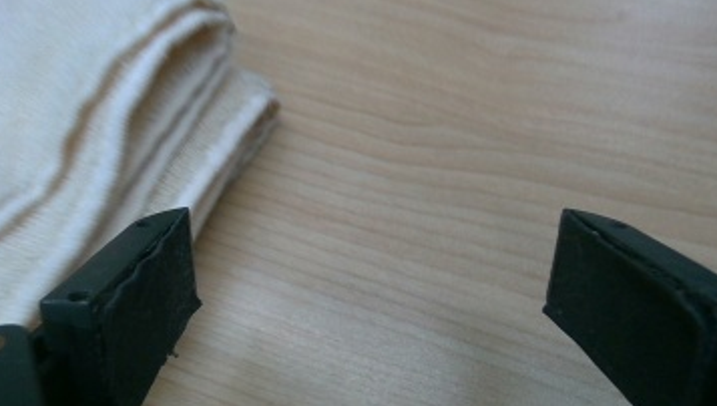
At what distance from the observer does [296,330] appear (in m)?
0.122

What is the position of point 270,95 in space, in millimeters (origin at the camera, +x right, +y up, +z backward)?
(-31, 37, -149)

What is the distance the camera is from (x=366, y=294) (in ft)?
0.421

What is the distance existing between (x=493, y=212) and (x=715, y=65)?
12.3 cm

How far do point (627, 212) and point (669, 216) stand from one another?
1.3 cm

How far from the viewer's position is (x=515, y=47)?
18.9 centimetres

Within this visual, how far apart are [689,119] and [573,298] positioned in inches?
4.82

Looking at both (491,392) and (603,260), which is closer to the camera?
(603,260)

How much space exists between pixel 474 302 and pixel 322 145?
74 millimetres

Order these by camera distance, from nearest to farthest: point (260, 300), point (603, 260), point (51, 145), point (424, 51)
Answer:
1. point (603, 260)
2. point (51, 145)
3. point (260, 300)
4. point (424, 51)

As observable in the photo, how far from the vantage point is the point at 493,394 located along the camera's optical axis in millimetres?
115

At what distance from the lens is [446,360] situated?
0.119 meters

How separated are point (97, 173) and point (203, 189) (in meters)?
0.027

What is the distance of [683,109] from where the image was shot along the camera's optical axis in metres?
0.170

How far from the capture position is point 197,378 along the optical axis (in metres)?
0.114

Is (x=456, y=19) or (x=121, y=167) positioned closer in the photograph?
(x=121, y=167)

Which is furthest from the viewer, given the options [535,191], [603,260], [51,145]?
[535,191]

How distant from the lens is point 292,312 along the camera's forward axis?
0.410 feet

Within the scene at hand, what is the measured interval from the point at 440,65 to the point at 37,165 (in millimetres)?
146

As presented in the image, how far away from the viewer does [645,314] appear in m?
0.072

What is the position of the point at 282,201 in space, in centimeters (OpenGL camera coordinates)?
(-2.6, 0.0, -14.5)

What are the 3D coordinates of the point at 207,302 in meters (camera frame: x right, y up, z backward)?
(-0.044, -0.029, -0.126)

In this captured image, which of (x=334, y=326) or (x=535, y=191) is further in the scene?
(x=535, y=191)
